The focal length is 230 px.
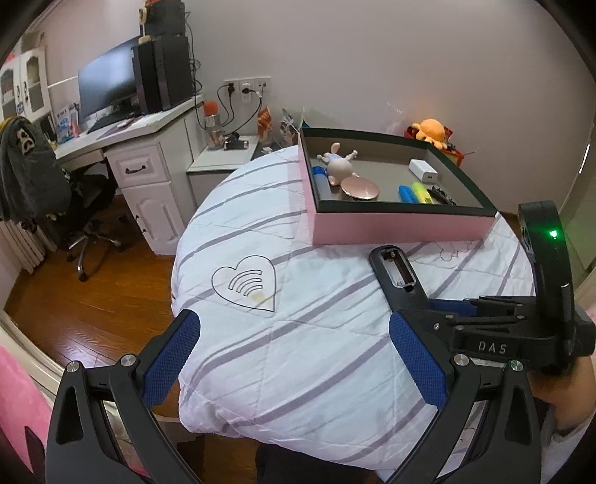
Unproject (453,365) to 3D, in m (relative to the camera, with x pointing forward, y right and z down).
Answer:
(0.060, 0.059, 0.044)

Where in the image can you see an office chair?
(56, 186)

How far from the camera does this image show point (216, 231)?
0.268 m

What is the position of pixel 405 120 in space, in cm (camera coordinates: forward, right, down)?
(106.3, 64.9, -71.6)

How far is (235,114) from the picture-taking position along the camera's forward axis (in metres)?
1.096

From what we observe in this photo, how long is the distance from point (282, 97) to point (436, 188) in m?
1.013

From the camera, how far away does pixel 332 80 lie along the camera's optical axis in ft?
3.131

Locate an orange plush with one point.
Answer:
(430, 130)

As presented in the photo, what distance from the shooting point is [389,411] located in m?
0.134

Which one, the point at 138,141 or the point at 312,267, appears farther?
the point at 138,141

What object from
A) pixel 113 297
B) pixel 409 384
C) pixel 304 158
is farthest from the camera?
pixel 113 297

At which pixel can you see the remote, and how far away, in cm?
[397,274], 22.6 cm

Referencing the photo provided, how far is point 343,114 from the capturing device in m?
1.086

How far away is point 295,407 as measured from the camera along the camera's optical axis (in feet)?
0.466

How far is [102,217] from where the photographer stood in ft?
4.478

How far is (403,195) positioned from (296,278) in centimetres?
21.7

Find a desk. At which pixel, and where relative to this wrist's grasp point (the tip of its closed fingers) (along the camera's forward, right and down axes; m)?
(123, 149), offset (0.545, -0.677, -0.418)

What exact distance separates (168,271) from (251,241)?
103.4 centimetres

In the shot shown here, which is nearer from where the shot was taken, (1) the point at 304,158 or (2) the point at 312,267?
(2) the point at 312,267

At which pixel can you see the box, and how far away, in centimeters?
[402, 225], 24.5 centimeters

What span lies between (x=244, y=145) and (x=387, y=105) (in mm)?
779

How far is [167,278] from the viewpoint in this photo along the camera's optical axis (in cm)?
105.4
